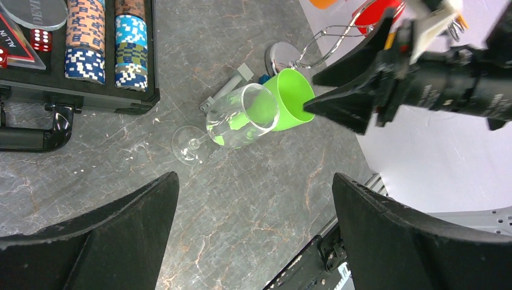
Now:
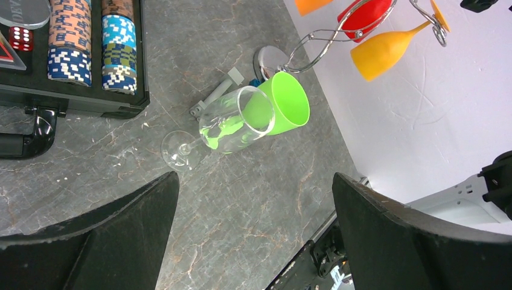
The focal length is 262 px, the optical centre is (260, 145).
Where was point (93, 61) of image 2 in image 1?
[107, 60]
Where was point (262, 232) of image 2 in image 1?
[269, 226]
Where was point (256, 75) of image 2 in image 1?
[267, 71]
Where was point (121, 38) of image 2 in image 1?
[132, 37]
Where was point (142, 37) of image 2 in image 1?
[154, 35]
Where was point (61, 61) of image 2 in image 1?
[77, 60]
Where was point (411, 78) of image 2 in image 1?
hidden
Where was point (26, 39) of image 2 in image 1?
[46, 40]
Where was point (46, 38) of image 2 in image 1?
[64, 39]
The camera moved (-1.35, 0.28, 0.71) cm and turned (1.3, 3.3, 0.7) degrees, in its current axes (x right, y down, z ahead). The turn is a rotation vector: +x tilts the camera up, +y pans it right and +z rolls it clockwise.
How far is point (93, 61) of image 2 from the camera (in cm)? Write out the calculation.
Match in image 1: (107, 60)
Lens distortion: small
With the camera's turn undone = (107, 60) rotated by (-1.3, -3.3, -0.7) degrees = (86, 66)
Shift in x = 86 - 93 = -7 px, too small to triangulate
Estimated depth ≈ 31.0 cm
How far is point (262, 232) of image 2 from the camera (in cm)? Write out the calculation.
Match in image 1: (269, 226)
Lens distortion: small
With the camera's turn undone = (269, 226) rotated by (-1.3, -3.3, -0.7) degrees = (255, 232)
Shift in x = 255 - 262 = -7 px, too small to triangulate
Estimated depth ≈ 48.4 cm
